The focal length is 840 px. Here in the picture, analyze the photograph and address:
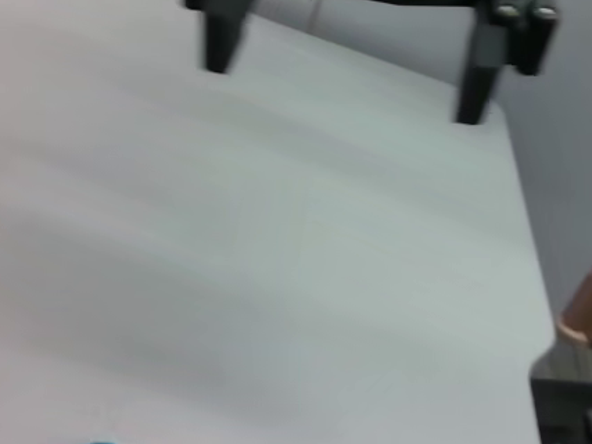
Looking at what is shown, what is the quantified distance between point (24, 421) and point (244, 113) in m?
0.357

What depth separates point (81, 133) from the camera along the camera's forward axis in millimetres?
546

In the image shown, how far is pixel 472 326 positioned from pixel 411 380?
78 millimetres

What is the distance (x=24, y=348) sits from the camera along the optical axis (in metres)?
0.370

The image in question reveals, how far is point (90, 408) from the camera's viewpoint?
352 millimetres

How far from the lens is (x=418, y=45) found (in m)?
0.884

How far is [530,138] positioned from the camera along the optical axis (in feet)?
2.952

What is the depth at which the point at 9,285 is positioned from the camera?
402 mm

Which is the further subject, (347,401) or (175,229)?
(175,229)

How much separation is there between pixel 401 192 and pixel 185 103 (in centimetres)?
17.3

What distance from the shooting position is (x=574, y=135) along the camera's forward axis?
0.895m

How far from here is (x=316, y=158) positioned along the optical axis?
620 millimetres

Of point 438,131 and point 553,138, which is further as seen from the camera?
point 553,138

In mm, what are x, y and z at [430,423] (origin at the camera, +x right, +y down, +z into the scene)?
(66, 99, 411)

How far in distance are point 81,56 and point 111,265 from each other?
25.8 centimetres

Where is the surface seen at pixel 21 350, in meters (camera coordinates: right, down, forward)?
(-0.119, 0.056, 0.368)

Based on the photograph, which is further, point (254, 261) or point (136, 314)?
point (254, 261)

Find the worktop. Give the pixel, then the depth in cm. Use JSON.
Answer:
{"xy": [283, 301], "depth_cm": 45.8}
